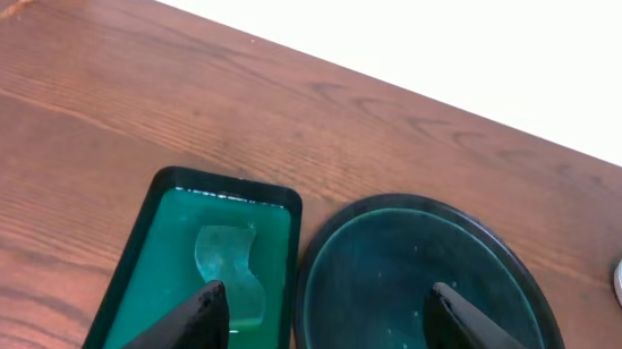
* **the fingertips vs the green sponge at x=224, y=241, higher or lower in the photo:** Lower
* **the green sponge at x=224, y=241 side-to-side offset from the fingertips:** Left by 12.6 cm
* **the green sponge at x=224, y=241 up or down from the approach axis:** Down
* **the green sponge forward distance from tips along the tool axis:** 29.9 cm
